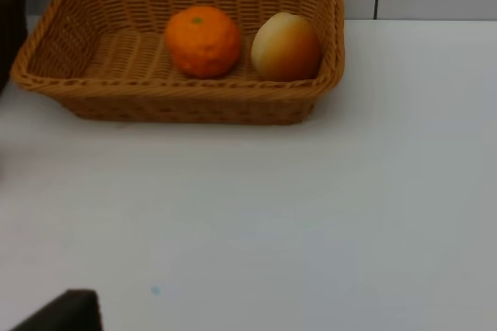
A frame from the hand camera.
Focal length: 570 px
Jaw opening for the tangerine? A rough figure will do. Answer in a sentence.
For the tangerine, the width is 7 centimetres.
